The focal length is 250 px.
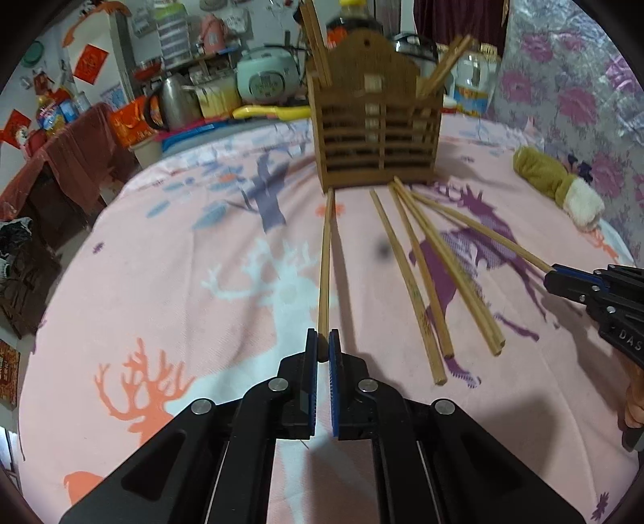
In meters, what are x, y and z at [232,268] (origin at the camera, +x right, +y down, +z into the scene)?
(-0.077, -0.005, 0.199)

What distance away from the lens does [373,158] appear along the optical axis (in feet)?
0.827

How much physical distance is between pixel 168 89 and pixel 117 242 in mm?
734

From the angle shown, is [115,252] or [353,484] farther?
[115,252]

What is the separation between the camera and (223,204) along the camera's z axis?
264 mm

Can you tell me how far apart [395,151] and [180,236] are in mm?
260

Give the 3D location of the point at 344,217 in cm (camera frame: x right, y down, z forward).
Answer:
(2.1, -5.6, 23.9)

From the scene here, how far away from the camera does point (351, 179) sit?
0.879ft

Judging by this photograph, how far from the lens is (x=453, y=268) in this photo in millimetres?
185

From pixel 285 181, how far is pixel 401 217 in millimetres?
150

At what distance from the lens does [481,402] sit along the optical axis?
11.7cm

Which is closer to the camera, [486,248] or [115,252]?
[486,248]

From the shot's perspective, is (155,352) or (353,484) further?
(155,352)

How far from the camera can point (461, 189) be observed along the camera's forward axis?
268mm

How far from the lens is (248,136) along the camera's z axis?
1.384ft

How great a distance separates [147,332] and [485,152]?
58.3cm

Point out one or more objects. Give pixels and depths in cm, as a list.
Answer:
- kettle (169, 101): 59.1 cm
- cloth-covered table (161, 282): 19.4 cm
- slatted wooden utensil holder (376, 133): 23.1 cm

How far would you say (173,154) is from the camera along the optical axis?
1.693 ft
